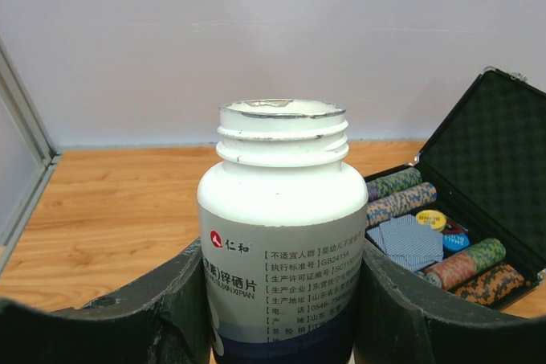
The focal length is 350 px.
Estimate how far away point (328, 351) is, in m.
0.101
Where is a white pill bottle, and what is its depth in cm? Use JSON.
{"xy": [283, 193], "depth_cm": 8.5}
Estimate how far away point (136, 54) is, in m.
0.614
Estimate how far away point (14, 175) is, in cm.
61.2
